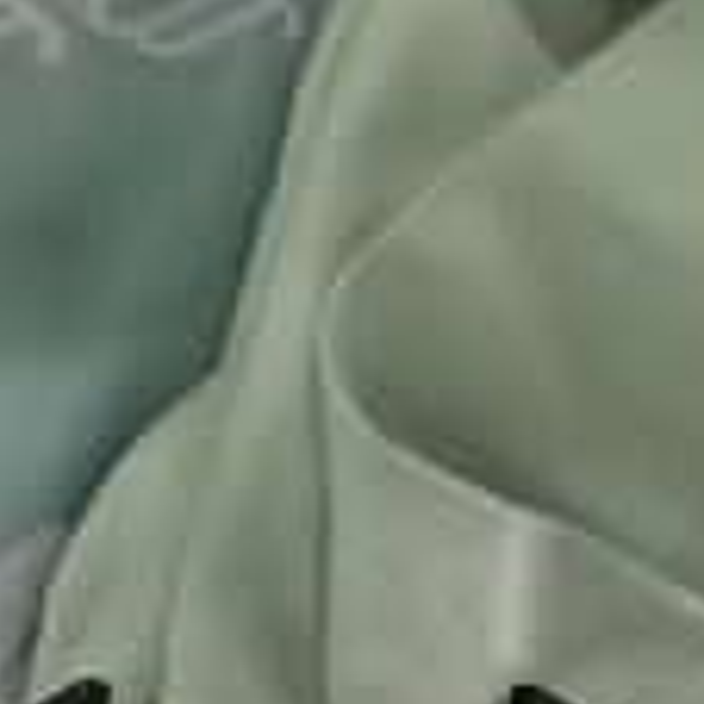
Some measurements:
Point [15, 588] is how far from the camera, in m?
About 0.205 metres.

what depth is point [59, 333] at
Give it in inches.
Approximately 7.6 inches.

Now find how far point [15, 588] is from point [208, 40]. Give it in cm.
Somewhere around 7.8 centimetres.

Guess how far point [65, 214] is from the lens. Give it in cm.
I'd say 18.8 centimetres.

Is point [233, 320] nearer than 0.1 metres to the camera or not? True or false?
False

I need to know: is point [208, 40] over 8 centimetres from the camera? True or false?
True

